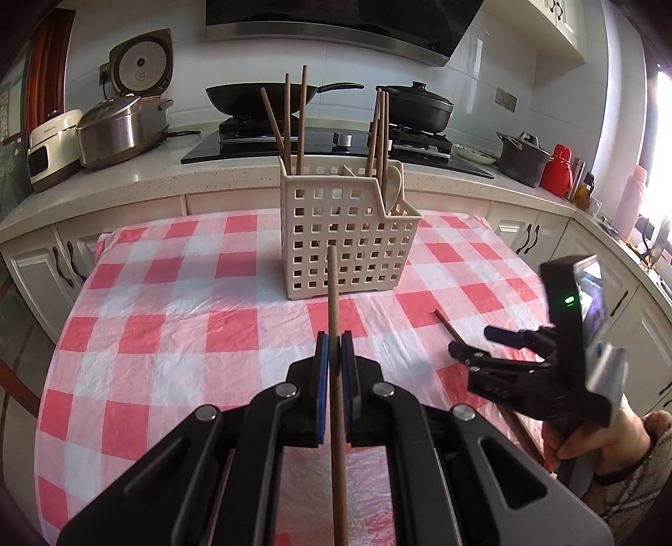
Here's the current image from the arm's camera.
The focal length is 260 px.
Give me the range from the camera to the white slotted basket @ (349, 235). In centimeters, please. 25.7 cm from the camera.
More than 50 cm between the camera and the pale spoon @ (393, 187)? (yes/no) no
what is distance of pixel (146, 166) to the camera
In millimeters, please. Its depth is about 421 mm.
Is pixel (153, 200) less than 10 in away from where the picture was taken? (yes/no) no
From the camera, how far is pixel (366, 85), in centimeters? I'd say 82.1 cm.
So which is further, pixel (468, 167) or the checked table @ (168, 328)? I'd go with pixel (468, 167).
